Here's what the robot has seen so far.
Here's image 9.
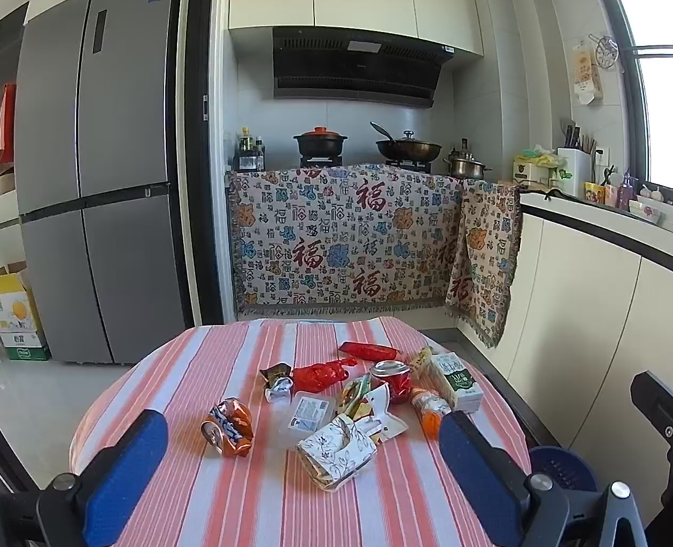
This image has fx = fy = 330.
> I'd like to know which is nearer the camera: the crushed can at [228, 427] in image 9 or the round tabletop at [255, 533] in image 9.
The round tabletop.
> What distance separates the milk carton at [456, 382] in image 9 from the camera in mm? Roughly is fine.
461 millimetres.
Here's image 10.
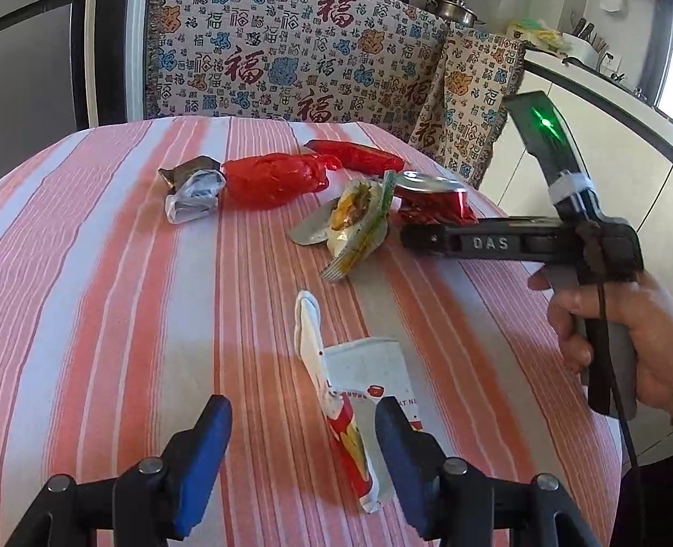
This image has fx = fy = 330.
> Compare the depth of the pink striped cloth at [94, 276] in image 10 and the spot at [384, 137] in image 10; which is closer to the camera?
The pink striped cloth at [94, 276] in image 10.
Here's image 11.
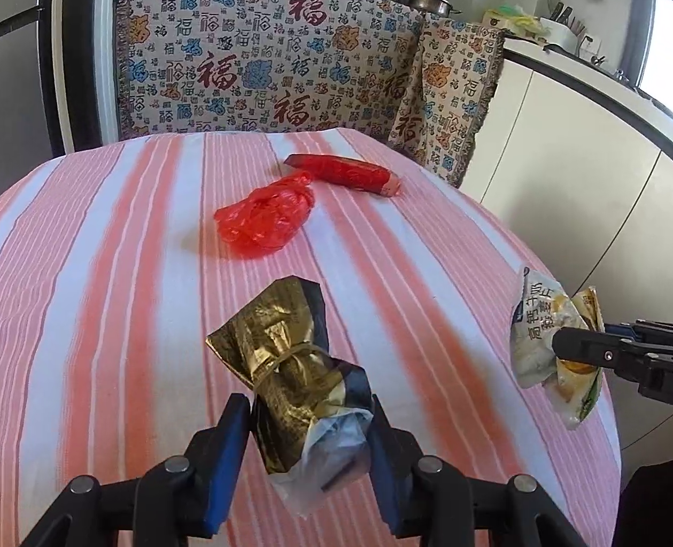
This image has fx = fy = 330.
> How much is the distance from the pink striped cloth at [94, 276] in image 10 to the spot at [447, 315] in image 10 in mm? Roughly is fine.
239 millimetres.
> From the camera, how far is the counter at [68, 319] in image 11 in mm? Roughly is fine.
157 millimetres.
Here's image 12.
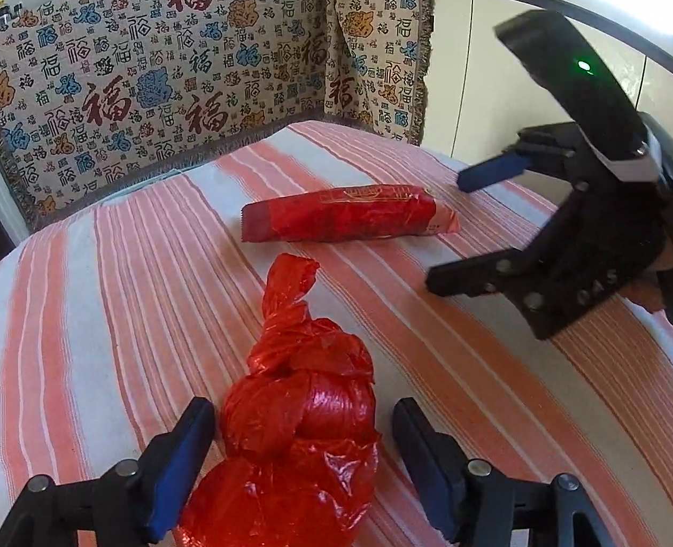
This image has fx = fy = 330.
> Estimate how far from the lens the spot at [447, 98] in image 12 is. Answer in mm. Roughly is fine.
755 millimetres.
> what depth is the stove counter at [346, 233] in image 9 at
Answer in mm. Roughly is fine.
1286 millimetres.
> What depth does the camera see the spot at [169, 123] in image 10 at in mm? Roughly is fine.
380 millimetres.
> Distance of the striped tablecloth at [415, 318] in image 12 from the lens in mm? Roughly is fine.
155 millimetres.
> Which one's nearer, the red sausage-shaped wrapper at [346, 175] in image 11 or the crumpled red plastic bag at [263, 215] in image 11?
The crumpled red plastic bag.
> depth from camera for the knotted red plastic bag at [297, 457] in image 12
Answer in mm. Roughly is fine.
76 millimetres.
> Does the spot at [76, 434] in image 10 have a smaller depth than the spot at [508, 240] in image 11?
Yes.
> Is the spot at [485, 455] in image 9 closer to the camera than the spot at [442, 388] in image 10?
Yes.
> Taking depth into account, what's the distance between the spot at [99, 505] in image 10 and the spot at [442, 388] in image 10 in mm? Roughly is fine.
172 millimetres.
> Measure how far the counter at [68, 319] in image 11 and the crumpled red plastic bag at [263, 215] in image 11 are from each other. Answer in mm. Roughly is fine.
152 millimetres.
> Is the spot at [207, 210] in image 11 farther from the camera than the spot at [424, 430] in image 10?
Yes.
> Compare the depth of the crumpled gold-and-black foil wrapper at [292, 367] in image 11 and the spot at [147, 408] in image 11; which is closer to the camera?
The crumpled gold-and-black foil wrapper at [292, 367] in image 11.
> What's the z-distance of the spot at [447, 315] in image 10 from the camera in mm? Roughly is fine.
220 millimetres.
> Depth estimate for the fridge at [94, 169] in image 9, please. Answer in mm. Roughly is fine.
997 millimetres.
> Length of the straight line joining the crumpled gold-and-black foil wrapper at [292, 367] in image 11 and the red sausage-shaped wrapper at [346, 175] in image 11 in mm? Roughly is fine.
266 millimetres.
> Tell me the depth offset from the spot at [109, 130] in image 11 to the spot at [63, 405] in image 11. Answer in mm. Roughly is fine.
-599 millimetres.
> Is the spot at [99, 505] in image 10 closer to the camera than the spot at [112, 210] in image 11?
Yes.
